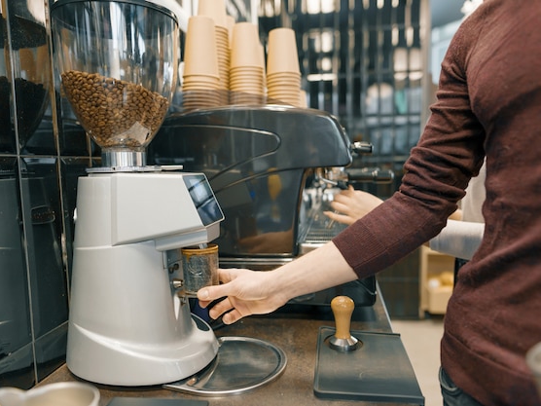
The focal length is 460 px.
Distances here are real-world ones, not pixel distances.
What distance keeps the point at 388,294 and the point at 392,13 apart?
6.29ft

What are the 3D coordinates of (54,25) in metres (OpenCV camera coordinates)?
(-0.35, -0.28, 0.73)

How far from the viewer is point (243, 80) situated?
130cm

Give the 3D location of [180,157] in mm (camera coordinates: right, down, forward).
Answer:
(-199, -101, 1008)

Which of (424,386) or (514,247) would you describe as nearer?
(514,247)

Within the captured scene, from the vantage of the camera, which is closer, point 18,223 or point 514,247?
point 514,247

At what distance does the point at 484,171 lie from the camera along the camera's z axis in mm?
1102

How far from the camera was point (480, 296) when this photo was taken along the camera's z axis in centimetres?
56

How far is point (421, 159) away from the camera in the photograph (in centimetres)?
65

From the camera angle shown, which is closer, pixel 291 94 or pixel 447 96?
pixel 447 96

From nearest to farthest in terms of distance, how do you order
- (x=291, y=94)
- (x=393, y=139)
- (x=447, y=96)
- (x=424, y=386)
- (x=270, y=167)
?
(x=447, y=96) < (x=270, y=167) < (x=291, y=94) < (x=424, y=386) < (x=393, y=139)

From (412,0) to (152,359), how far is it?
3.04m

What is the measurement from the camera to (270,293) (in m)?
0.70

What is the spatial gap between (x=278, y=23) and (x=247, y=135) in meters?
2.46

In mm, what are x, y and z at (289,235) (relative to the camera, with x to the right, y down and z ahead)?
(41, 70, 993)

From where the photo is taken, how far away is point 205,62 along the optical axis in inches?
45.2

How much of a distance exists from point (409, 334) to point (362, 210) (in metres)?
2.37

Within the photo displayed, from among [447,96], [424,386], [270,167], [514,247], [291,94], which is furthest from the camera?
[424,386]

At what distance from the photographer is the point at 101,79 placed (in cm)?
69

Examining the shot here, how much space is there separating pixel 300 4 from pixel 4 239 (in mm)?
2896

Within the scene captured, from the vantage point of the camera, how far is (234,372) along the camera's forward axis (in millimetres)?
743

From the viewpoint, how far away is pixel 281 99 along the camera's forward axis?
1.47 metres

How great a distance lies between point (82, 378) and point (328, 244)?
1.44ft
